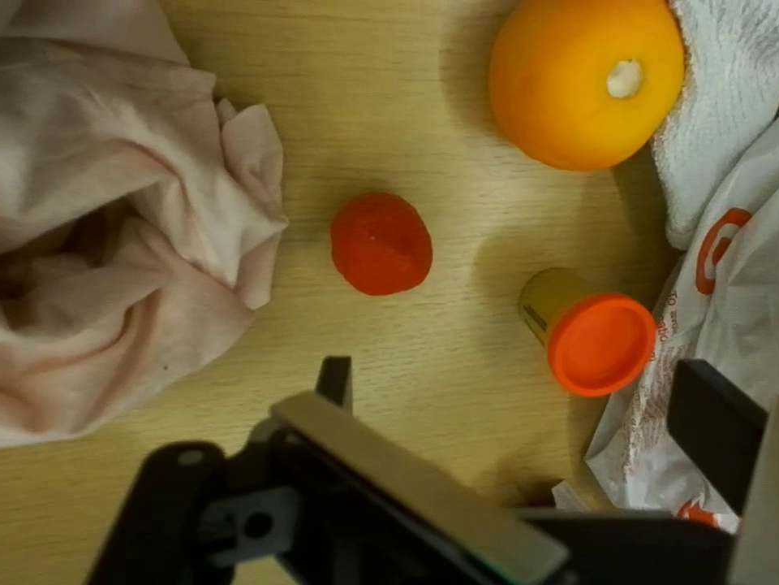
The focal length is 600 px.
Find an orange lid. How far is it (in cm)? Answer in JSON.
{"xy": [601, 346], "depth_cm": 27.8}
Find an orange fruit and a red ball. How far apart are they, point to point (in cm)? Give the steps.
Orange fruit: pixel (585, 81), depth ≈ 21.0 cm
Red ball: pixel (382, 244), depth ≈ 23.9 cm
Offset across the image ≈ 9.1 cm
Depth offset = 23.9 − 21.0 = 2.9 cm
Total distance = √(offset across the image² + depth offset²) = √(9.1² + 2.9²) = 9.6 cm
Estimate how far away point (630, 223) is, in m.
0.312
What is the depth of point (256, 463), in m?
0.112
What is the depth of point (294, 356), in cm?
30.2
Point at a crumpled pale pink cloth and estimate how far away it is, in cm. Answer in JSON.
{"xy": [122, 283], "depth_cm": 20.8}
